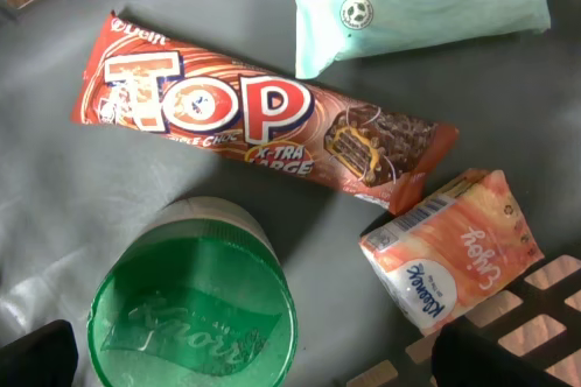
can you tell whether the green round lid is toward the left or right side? Left
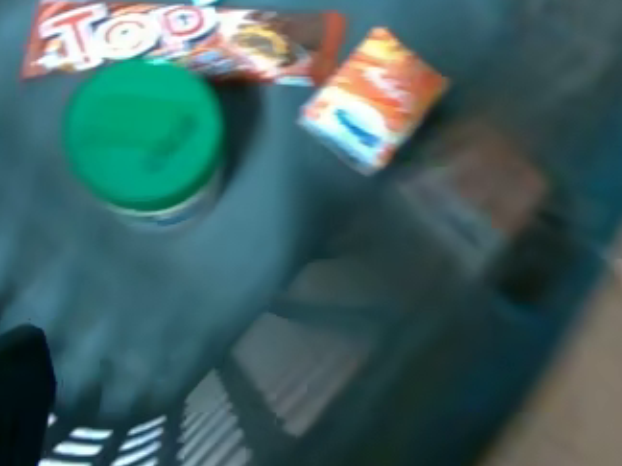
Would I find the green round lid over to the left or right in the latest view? Left
